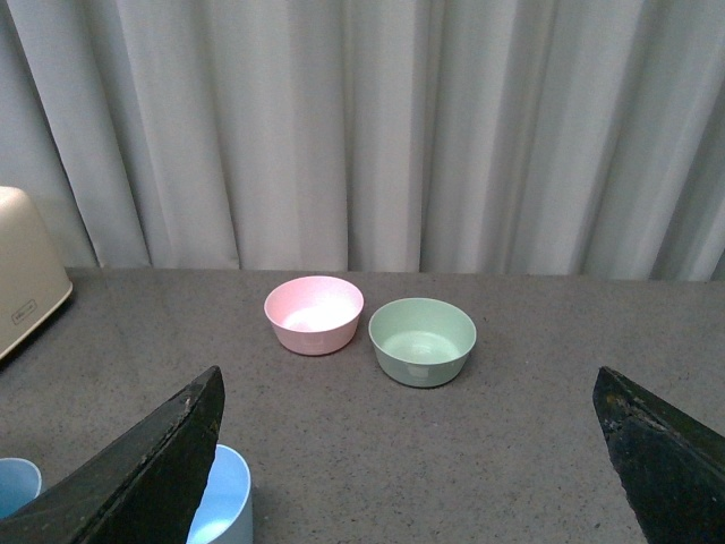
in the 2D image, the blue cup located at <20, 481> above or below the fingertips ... below
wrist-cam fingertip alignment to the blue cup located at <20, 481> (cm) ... 24.7 left; 21.0 down
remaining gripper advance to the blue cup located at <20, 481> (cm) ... 12.2
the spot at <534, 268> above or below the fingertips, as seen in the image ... above
